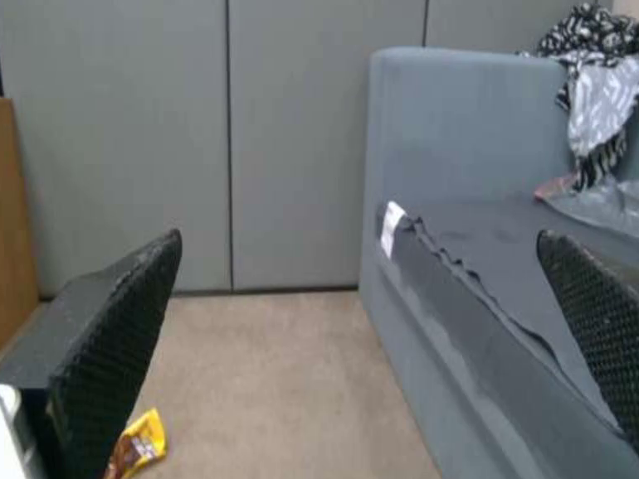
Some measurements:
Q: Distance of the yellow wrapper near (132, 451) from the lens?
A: About 72.4 cm
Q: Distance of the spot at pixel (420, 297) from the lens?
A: About 72.4 cm
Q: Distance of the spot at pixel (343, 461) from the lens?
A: About 74.1 cm
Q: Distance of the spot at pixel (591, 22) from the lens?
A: About 108.9 cm
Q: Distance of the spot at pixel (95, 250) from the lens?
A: About 118.2 cm
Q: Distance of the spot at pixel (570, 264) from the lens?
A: About 10.4 cm
